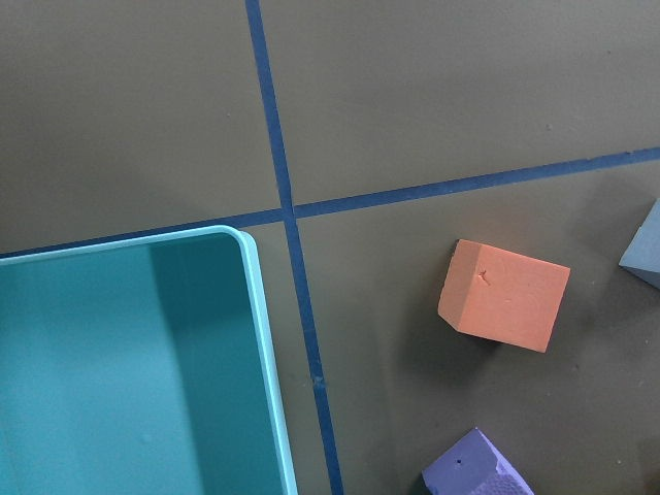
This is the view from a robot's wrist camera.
> depth of the spot at pixel (590, 266)
Measure in centimeters. Leave out the unit.
35.8
> What's the depth to the spot at pixel (333, 415) (centimeters)? Leave out the unit.
36.9
> what depth is the spot at pixel (37, 228) at
Measure in centimeters. Leave out the unit.
34.2
> Need depth of the spot at pixel (520, 466) from the camera. Measure in centimeters. Leave out the unit.
37.8
> please estimate depth for the spot at pixel (386, 90)
Measure in centimeters. Leave out the unit.
33.7
> Distance from the spot at pixel (333, 415) to the spot at pixel (554, 112) (centimeters)? Leave out the unit.
27.6
